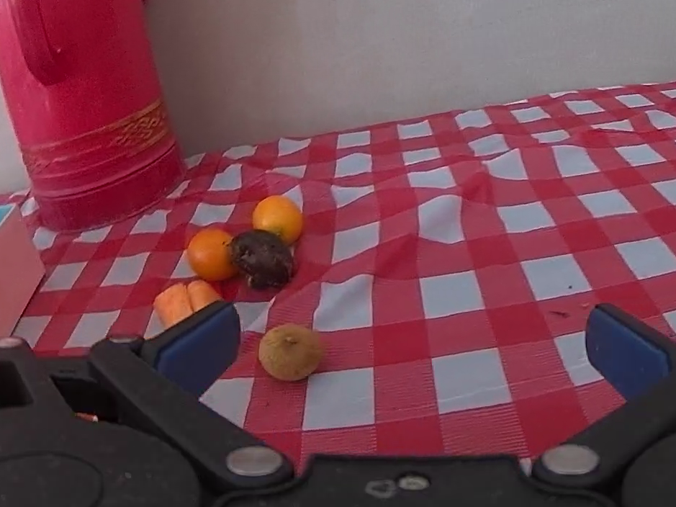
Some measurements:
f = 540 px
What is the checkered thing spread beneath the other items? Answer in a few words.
a tablecloth
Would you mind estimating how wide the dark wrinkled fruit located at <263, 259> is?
About 3.0 cm
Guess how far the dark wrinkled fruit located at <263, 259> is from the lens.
About 27.9 cm
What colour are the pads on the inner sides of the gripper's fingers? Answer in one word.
blue
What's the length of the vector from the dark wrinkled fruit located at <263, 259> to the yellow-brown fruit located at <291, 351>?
About 7.8 cm
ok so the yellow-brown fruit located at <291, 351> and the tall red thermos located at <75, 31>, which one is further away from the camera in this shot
The tall red thermos
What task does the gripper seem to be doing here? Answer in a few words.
picking up small produce
